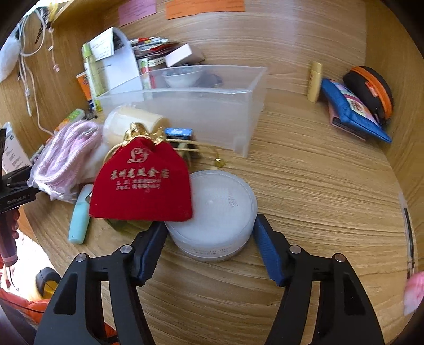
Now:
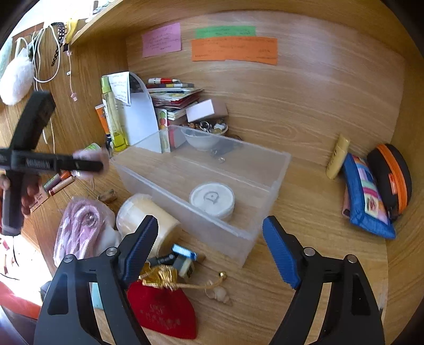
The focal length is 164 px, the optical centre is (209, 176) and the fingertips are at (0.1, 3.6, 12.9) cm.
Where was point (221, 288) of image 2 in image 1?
[219, 170]
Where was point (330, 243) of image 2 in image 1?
[329, 143]
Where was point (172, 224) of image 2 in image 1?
[158, 118]
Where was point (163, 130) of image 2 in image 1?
[144, 78]
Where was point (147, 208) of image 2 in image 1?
[130, 112]
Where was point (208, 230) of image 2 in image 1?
[196, 110]
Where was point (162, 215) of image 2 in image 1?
[147, 114]
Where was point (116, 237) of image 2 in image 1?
[106, 150]
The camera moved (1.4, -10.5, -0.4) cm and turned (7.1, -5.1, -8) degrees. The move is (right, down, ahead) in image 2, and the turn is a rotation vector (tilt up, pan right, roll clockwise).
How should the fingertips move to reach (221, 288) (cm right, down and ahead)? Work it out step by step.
In image 1: (219, 170)
Lens distortion: too large to triangulate
Depth by eye ≈ 16.1 cm
Right of the camera ≈ 1.4 cm
Down from the camera ≈ 13.2 cm
Offset = (right, down, depth) - fingertips = (1.4, 13.2, 16.1) - (0.1, 3.6, 12.9) = (1.3, 9.6, 3.2) cm
Between the fingers? no
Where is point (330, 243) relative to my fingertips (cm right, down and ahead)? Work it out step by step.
In image 1: (329, 143)
Lens distortion: too large to triangulate
Depth by eye ≈ 18.8 cm
Right of the camera ≈ 18.7 cm
Down from the camera ≈ 10.3 cm
Offset = (right, down, depth) - fingertips = (18.7, 10.3, 18.8) - (0.1, 3.6, 12.9) = (18.6, 6.7, 5.9) cm
Between the fingers? no
